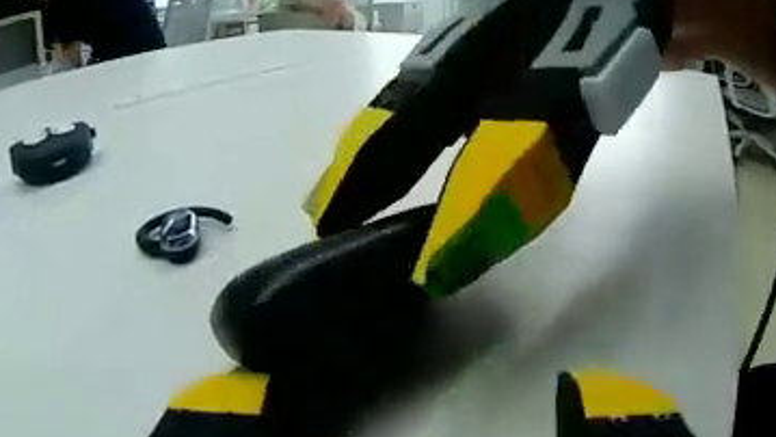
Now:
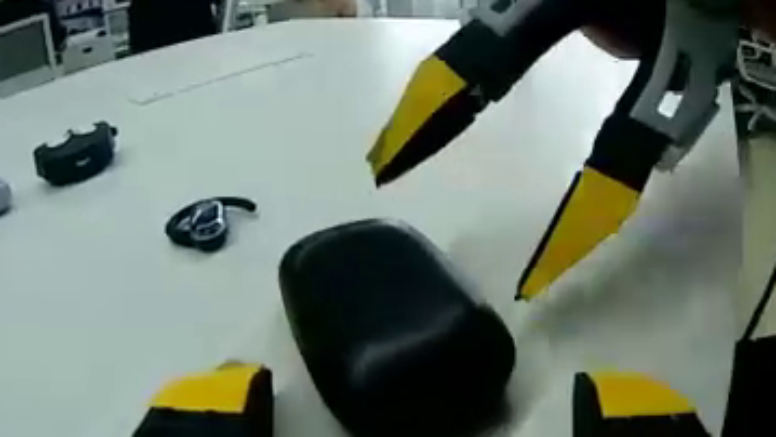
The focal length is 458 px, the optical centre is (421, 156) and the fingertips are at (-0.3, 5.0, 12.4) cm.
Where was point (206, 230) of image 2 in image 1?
[177, 241]
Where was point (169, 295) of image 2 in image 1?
[138, 304]
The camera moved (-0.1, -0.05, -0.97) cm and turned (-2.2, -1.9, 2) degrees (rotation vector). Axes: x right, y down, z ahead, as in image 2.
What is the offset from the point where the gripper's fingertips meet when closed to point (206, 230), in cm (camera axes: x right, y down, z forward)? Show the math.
In image 1: (177, 241)
Lens distortion: too large to triangulate
Depth by eye ≈ 19.5 cm
Right of the camera ≈ -10.0 cm
Down from the camera ≈ 3.4 cm
From the fingertips = (right, down, depth) - fingertips = (-10.0, 3.4, 19.5) - (-0.3, 5.0, 12.4) = (-9.7, -1.6, 7.1) cm
Between the fingers? no
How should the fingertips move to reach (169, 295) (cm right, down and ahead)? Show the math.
In image 1: (138, 304)
Lens distortion: too large to triangulate
Depth by eye ≈ 16.1 cm
Right of the camera ≈ -10.3 cm
Down from the camera ≈ 5.7 cm
From the fingertips = (right, down, depth) - fingertips = (-10.3, 5.7, 16.1) - (-0.3, 5.0, 12.4) = (-10.0, 0.7, 3.7) cm
Between the fingers? no
